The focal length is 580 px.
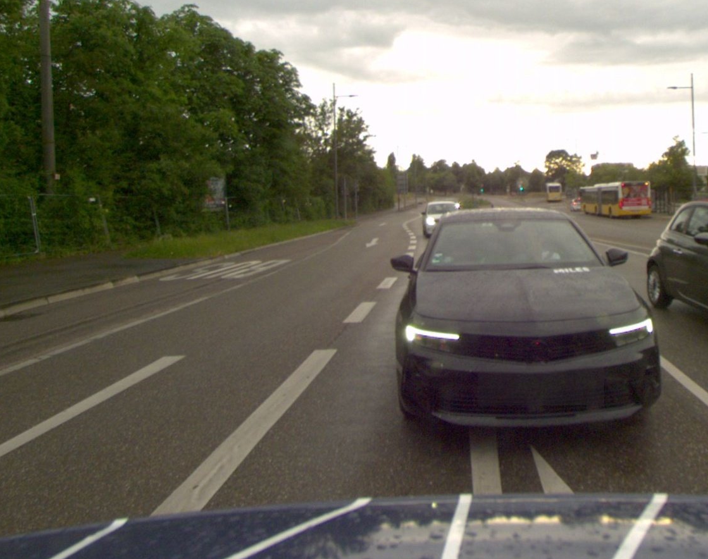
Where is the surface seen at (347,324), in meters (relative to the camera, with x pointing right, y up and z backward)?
(0.02, -0.58, -8.41)

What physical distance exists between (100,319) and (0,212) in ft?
32.0

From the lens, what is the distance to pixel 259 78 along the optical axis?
37069 mm

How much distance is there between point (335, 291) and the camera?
38.5ft

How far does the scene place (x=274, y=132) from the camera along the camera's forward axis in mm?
38261

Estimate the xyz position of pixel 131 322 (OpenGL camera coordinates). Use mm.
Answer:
(-3280, -587, -10051)

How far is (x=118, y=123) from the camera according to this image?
24.2m

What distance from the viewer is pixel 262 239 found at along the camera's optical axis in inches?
955

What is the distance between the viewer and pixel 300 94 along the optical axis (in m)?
41.8

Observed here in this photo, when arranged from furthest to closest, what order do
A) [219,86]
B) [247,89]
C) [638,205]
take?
[638,205]
[247,89]
[219,86]

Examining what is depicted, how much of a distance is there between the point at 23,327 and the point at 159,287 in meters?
3.74

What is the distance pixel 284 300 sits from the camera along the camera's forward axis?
439 inches

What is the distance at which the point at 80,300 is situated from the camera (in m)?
13.0

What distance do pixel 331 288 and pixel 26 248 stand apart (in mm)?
12218

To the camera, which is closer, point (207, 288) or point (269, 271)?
point (207, 288)

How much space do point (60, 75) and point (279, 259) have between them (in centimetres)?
1176

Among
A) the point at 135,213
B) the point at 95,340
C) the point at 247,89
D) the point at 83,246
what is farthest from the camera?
the point at 247,89

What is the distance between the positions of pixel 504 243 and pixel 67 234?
64.8 feet

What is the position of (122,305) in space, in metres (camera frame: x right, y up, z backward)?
(-4.09, -0.38, -11.97)

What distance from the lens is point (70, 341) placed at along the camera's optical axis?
9124 millimetres

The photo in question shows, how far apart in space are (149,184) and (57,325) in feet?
51.3

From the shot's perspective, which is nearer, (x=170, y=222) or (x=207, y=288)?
(x=207, y=288)
